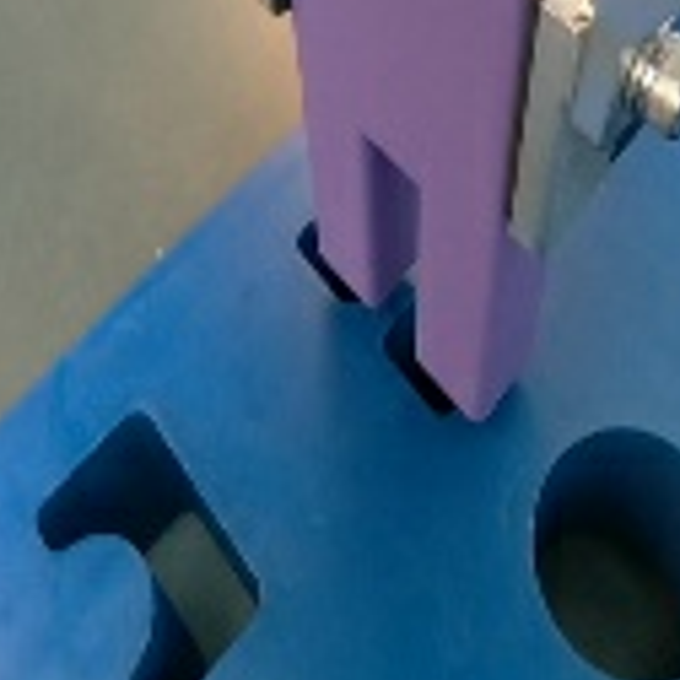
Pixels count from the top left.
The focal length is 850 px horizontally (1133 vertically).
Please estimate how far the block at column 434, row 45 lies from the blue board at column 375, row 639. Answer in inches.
3.8

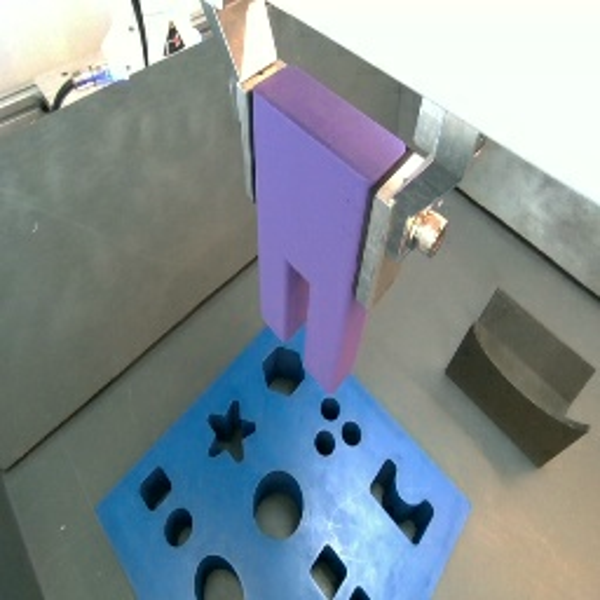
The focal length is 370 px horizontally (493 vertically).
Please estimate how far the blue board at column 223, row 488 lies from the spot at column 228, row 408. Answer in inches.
2.2

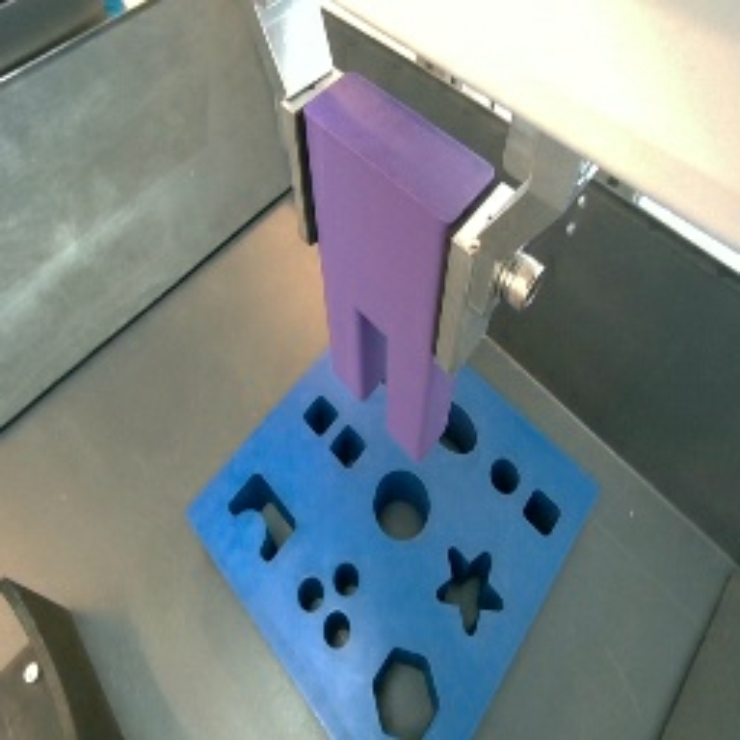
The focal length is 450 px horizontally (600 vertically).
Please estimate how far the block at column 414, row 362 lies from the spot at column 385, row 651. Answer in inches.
8.3

